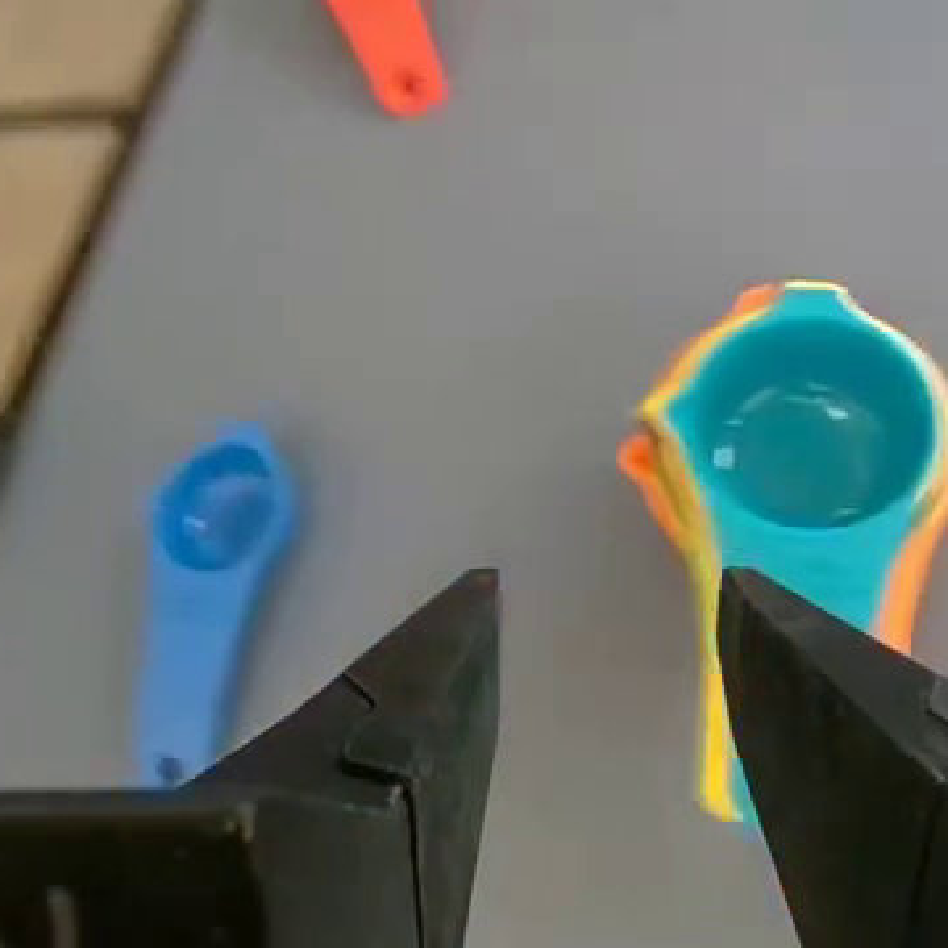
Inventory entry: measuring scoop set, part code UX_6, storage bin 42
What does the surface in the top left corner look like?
It is tan with dark lines dividing it, like floor tiles.

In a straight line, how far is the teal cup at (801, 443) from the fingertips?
162 millimeters

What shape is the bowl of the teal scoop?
It is round, with a small pointed spout on its rim.

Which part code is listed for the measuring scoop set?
The part code listed is UX_6.

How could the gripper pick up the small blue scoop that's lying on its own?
Close the jaws gently across its narrow handle and lift it straight up.

